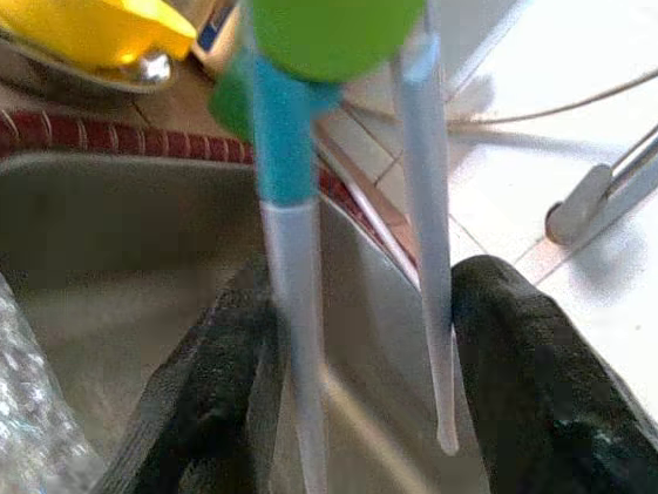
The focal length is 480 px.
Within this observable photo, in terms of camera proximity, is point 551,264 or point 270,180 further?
point 551,264

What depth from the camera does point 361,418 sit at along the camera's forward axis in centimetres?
45.0

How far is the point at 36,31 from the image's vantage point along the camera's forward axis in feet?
0.810

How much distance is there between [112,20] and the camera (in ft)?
0.844

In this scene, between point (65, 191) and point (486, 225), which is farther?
point (486, 225)

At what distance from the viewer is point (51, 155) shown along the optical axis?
0.808 feet

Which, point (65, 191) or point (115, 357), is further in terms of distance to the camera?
point (115, 357)

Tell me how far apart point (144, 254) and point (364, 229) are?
0.632 feet

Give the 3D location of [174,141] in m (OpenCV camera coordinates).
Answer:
(-0.105, -0.072, 0.320)

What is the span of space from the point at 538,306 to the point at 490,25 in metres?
0.455

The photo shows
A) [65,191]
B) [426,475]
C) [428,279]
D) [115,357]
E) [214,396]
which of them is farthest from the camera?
[426,475]

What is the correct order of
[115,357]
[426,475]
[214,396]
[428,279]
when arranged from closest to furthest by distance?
1. [214,396]
2. [428,279]
3. [115,357]
4. [426,475]

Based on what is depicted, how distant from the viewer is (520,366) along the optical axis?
0.064m

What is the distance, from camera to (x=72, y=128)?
256 mm

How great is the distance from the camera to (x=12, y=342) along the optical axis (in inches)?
5.10

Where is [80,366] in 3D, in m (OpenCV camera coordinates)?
(-0.177, 0.085, 0.335)

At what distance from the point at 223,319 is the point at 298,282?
1.3 centimetres

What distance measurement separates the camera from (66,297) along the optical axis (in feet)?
1.104

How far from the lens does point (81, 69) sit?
0.869 feet

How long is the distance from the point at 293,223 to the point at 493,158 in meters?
0.432

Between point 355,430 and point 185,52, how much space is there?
1.151 ft

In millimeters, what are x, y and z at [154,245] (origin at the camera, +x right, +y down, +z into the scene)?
(-138, -1, 372)

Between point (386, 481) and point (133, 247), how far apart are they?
0.300 metres
